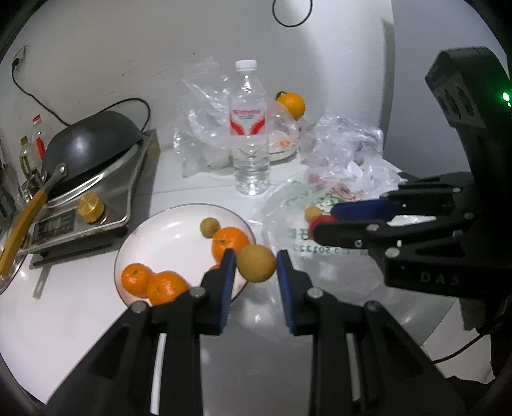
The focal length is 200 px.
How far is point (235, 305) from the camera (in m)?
0.186
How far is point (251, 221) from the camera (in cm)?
29.1
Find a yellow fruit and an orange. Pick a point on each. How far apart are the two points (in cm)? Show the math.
Yellow fruit: at (256, 263), depth: about 11.1 cm
Orange: at (230, 237), depth: about 20.6 cm
Gap in the image plane: about 2.7 cm
Depth gap = 20.6 - 11.1 = 9.5 cm
Straight-line distance = sqrt(gap in the image plane^2 + depth gap^2) = sqrt(2.7^2 + 9.5^2) = 9.9 cm
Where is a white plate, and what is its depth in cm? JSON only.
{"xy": [169, 240], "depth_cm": 25.5}
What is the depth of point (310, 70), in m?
0.560
